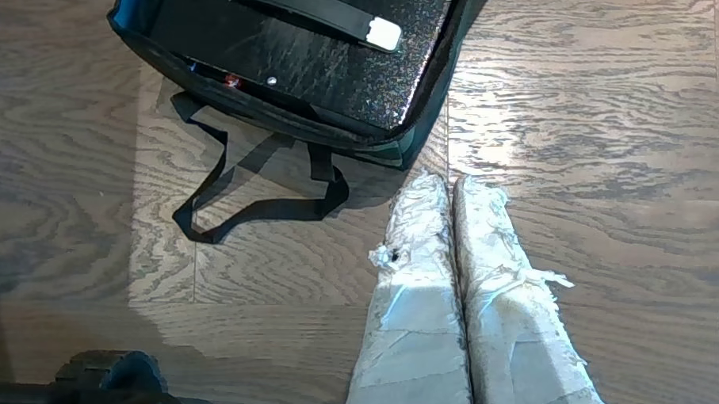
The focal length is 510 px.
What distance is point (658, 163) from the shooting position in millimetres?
550

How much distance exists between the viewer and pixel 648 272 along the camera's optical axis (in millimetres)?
538

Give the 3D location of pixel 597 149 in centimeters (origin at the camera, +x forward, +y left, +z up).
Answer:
(56.0, -27.2, 6.0)

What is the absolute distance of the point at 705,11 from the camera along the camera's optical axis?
1.846ft

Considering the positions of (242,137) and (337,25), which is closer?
(337,25)

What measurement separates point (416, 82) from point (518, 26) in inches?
8.43

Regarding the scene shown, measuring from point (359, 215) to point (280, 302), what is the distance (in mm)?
134

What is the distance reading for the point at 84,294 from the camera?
24.25 inches

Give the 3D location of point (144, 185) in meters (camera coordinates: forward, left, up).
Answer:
(0.621, 0.250, 0.018)

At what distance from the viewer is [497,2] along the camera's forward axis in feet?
1.95

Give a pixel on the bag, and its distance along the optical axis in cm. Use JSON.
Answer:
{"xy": [340, 135], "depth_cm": 45.1}

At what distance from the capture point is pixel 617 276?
54.2cm

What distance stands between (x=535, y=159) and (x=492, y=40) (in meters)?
0.15

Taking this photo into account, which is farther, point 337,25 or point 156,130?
point 156,130

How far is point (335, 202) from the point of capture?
58.6cm

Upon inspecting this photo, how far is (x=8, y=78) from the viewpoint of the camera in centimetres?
65.5

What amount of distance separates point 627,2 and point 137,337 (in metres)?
0.69
